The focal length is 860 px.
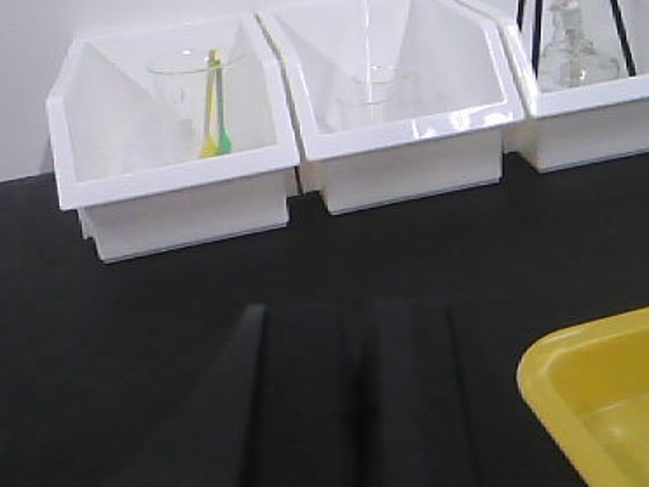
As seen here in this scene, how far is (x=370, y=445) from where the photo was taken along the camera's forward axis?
8.9 cm

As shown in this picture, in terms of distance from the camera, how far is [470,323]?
18.48 inches

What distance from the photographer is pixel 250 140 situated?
2.100 ft

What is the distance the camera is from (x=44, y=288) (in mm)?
573

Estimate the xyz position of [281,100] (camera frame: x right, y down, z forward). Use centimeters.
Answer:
(-2.8, -9.6, 57.3)

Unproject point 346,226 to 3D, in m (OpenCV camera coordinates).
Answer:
(0.015, -0.012, 0.595)

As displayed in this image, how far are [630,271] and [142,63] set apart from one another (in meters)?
0.443

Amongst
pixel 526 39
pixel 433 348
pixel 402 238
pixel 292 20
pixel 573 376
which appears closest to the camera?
pixel 433 348

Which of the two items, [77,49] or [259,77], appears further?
[77,49]

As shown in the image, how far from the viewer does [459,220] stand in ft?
1.894

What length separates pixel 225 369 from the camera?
0.327ft

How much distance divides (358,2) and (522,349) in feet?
1.355

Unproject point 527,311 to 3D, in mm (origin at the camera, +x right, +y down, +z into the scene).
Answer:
(111, 37, 471)

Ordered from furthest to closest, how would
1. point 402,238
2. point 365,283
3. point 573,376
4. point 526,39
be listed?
point 526,39
point 402,238
point 365,283
point 573,376

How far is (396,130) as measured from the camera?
57.3cm

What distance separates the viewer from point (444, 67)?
0.684m

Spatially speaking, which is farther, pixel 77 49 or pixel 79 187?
pixel 77 49

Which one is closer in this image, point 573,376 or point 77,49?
point 573,376

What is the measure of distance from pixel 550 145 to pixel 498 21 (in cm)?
9.7

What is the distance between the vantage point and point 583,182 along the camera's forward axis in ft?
1.982

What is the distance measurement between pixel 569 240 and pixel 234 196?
220mm

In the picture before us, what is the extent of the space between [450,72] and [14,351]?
1.230ft

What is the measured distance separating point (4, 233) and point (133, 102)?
0.499 feet
